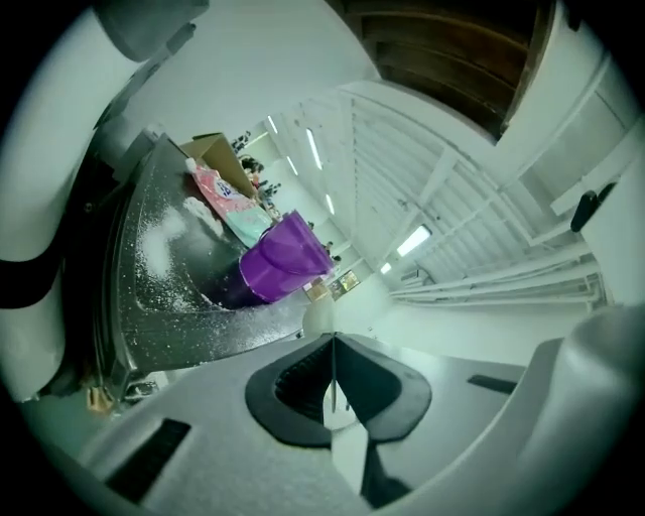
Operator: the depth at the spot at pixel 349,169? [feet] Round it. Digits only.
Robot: 10
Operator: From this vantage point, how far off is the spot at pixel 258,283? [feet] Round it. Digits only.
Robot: 1
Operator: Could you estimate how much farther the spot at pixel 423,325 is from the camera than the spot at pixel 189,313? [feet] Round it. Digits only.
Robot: 8
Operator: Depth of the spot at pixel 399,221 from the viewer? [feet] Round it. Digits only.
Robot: 10
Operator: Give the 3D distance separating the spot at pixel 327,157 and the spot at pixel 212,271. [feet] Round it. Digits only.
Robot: 14
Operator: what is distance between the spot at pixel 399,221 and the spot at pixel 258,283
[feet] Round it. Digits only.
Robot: 10
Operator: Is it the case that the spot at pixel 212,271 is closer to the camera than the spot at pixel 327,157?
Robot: Yep
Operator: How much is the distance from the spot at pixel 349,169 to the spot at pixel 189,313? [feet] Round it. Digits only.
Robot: 12
